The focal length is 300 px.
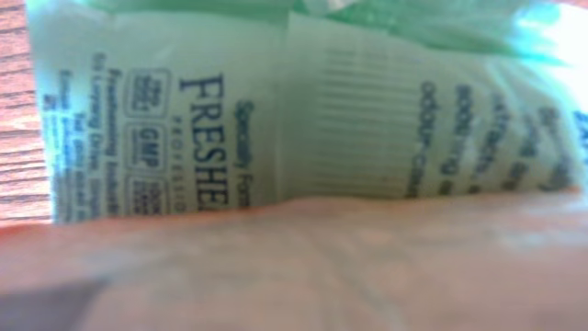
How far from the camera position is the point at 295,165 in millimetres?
93

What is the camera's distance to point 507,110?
3.55 inches

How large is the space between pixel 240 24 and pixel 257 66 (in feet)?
0.045

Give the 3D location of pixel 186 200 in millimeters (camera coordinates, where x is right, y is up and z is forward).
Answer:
(-34, -11, 94)

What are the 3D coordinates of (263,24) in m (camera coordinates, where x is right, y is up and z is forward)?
(-0.009, 0.042, 0.087)

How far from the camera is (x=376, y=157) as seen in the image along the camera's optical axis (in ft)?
0.300

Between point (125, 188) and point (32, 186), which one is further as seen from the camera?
point (32, 186)

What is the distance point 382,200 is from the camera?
9.7 cm

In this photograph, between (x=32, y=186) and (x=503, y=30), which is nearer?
(x=503, y=30)

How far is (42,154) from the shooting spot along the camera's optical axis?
0.439ft

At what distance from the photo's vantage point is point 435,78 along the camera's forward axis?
3.48 inches

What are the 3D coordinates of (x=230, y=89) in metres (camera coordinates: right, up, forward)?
(-0.019, 0.022, 0.087)

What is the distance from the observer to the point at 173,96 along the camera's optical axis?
0.087m

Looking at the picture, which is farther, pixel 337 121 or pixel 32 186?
pixel 32 186

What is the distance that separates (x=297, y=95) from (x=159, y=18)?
0.046 metres

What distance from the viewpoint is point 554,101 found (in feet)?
0.300

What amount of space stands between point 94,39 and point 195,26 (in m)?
0.030

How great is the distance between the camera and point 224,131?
0.294 ft

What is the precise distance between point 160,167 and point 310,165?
4.6 centimetres

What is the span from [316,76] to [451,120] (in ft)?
0.141
